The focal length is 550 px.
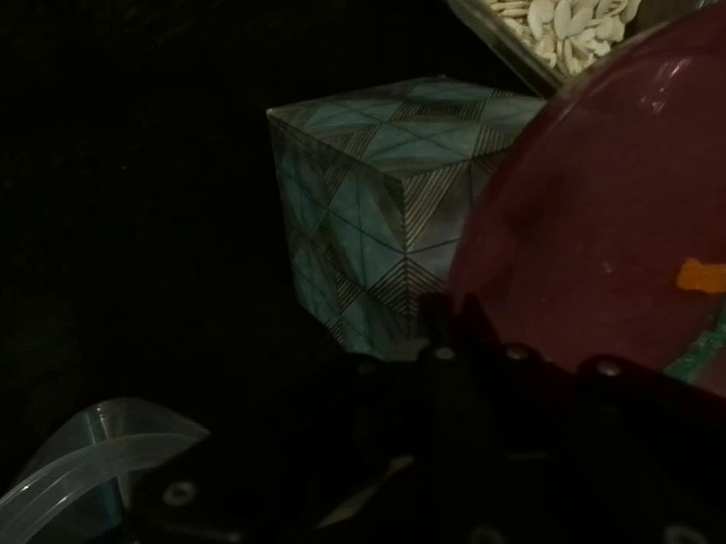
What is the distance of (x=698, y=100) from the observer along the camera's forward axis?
177mm

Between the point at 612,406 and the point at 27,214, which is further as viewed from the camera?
the point at 27,214

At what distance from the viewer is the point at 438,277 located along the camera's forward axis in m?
0.204

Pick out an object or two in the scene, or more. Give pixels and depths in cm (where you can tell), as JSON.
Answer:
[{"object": "clear container", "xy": [105, 461]}, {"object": "purple plate", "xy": [597, 205], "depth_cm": 17.9}]

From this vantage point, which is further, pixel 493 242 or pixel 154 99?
pixel 154 99

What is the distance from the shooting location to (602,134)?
0.552ft

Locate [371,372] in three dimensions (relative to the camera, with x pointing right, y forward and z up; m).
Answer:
(0.002, 0.118, -0.021)

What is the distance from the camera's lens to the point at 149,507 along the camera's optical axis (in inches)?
3.10

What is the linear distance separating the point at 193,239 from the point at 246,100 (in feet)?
0.253

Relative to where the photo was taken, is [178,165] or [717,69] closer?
[717,69]

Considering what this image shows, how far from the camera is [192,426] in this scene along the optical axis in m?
0.305

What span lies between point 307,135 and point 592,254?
0.132m

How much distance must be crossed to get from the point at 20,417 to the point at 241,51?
220mm

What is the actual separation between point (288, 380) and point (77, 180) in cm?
18.4

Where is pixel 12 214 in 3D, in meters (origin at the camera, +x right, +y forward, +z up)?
(-0.157, 0.244, 0.026)

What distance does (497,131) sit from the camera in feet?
0.712

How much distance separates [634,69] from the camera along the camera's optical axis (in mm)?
162

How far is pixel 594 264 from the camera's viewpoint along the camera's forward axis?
189mm
